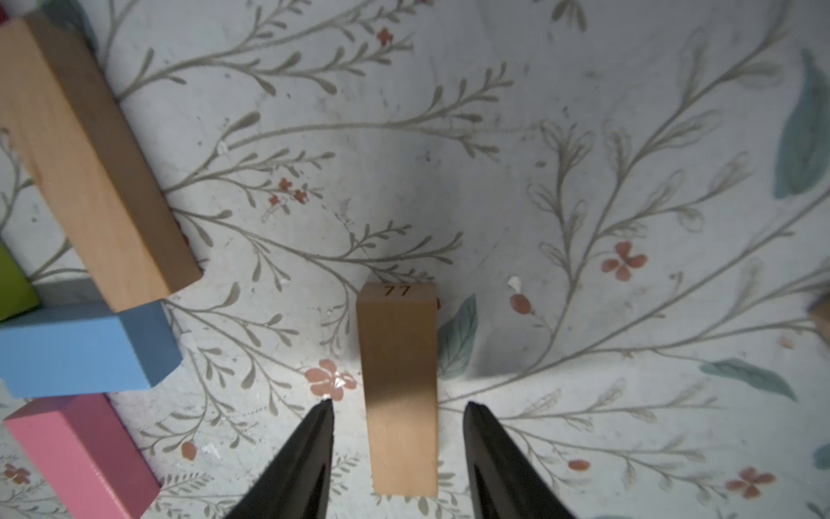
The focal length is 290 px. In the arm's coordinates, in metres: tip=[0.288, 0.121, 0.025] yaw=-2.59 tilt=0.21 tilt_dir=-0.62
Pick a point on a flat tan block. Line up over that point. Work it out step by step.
Flat tan block: pixel (398, 360)
Going straight down, the gripper lands at: (405, 413)
Gap right in the picture ~ -0.003 m
Gap up in the picture ~ 0.020 m
Picture right, in the arm's axes = (cos(yaw), sin(yaw)) = (cos(-2.59), sin(-2.59)) = (-0.852, -0.524)
Picture up, in the arm's axes = (-sin(yaw), cos(yaw)) = (0.524, -0.852)
Move = gap right * picture right + gap up * picture up = -0.003 * (-0.852, -0.524) + 0.020 * (0.524, -0.852) = (0.013, -0.015) m
Target = tip + move = (0.288, 0.121) + (0.013, -0.015) = (0.301, 0.106) m
Length of the move = sqrt(0.013**2 + (-0.015)**2) = 0.01985 m
Already lined up (within 0.02 m)? 0.01985 < 0.02, so yes
